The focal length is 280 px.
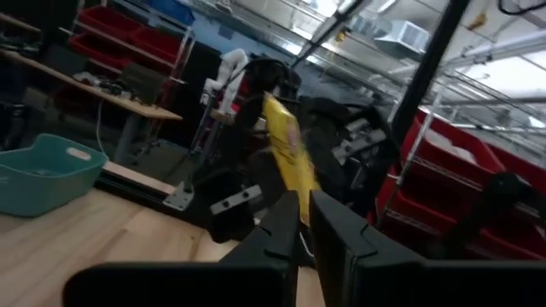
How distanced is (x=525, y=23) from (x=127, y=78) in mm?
3797

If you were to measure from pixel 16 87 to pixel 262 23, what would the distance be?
10.203 feet

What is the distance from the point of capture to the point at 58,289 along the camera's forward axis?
1.107 ft

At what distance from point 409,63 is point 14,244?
438.3cm

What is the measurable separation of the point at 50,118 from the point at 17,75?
647 mm

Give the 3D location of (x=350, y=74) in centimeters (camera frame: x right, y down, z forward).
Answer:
(122.3, -131.9, 447.3)

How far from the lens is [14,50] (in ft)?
7.55

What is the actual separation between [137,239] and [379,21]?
3571 millimetres

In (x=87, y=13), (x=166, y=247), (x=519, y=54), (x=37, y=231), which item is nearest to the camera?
(x=37, y=231)

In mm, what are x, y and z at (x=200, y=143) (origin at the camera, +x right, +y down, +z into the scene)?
(-980, -162, 3665)

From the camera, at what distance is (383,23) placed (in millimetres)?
3245

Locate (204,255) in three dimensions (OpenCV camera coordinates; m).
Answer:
(-0.139, 0.197, 0.544)

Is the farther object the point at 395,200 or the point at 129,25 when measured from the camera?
the point at 129,25

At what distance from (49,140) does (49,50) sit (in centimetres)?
248.8

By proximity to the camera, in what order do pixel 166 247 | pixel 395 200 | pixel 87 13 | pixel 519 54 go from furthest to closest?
pixel 87 13
pixel 519 54
pixel 395 200
pixel 166 247

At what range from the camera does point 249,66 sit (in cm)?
54.2

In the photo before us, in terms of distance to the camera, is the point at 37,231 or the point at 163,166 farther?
the point at 163,166

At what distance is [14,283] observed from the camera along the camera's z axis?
1.059 feet

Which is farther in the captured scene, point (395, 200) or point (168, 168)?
point (168, 168)

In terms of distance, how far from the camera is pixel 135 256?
0.45m

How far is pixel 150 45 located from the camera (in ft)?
10.32

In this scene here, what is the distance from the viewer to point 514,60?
2835 millimetres

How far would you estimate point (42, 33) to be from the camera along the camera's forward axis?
2.80 m
